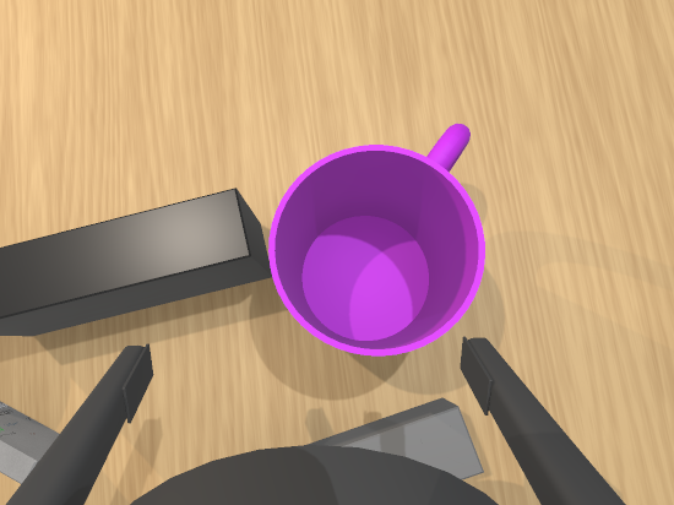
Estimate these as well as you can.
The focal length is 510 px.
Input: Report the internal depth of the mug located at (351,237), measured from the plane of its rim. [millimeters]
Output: 84
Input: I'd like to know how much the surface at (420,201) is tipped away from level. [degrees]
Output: 88
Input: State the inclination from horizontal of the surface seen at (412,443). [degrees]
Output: 0
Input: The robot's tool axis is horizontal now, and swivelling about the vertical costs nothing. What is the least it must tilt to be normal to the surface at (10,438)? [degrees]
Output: 1
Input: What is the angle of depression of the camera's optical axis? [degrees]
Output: 80
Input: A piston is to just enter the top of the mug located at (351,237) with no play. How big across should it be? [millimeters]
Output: 72
